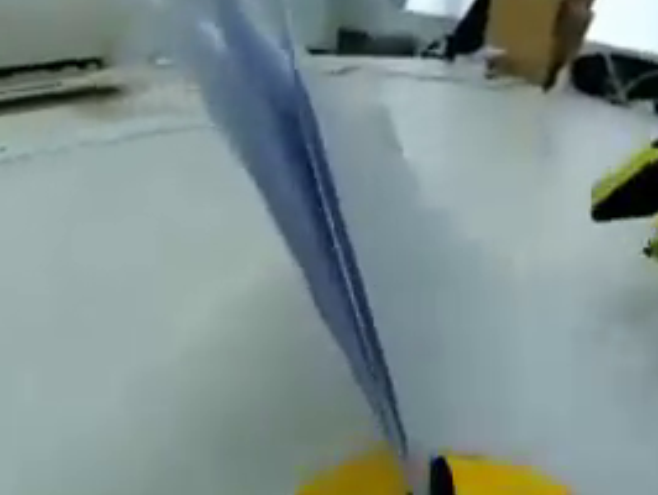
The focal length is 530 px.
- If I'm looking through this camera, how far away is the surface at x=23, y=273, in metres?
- Approx. 0.21 m.
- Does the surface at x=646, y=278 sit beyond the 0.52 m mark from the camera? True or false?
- False.
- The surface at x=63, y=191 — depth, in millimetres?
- Approx. 312 mm.
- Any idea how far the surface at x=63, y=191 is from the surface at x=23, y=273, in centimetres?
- Approx. 11 cm.
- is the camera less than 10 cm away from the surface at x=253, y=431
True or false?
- False.
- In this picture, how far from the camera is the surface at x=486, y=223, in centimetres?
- Approx. 31 cm.
